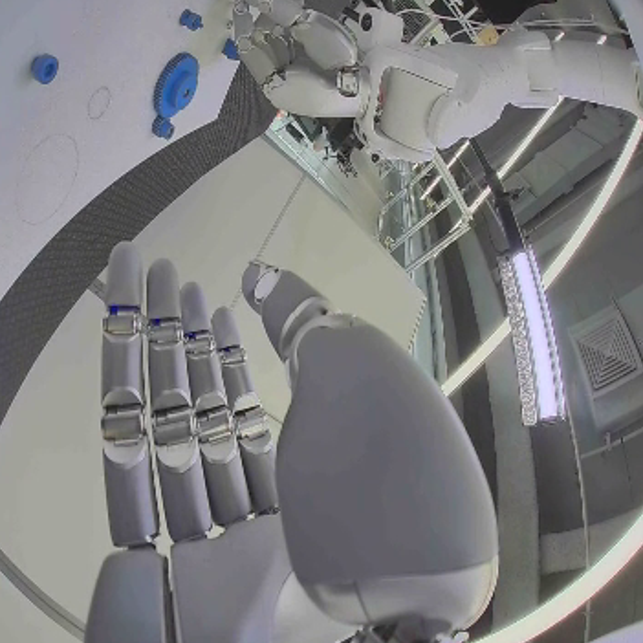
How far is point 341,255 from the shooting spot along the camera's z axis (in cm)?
143.6

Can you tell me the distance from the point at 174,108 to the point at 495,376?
9.708 feet

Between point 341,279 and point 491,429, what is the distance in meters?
2.030

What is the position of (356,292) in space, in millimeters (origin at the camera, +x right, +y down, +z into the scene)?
(203, -138, 1448)

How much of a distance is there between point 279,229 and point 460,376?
1.429 meters

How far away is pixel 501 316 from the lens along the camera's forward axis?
229.3 cm

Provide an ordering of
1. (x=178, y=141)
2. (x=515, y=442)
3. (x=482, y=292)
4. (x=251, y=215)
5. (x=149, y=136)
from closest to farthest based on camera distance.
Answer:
(x=149, y=136), (x=178, y=141), (x=251, y=215), (x=515, y=442), (x=482, y=292)

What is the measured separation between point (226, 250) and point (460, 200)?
1.356m

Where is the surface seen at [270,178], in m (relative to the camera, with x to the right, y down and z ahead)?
(-0.283, -0.674, 1.354)

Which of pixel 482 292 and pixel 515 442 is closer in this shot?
pixel 515 442

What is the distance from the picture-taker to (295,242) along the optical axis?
4.525 ft

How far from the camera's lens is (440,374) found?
232.6 centimetres

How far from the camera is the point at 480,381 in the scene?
2393mm

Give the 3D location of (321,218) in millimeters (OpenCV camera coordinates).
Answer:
(5, -481, 1421)

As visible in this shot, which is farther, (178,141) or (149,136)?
(178,141)

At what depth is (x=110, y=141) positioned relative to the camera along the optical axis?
0.534ft

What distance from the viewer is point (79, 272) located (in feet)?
0.710

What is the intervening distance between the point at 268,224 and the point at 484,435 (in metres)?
2.465

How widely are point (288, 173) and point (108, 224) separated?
1329 millimetres

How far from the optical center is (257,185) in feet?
4.309

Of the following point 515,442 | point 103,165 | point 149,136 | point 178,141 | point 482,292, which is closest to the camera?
point 103,165

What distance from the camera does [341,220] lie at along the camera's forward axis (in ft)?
4.754

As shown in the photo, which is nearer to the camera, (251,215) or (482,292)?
(251,215)
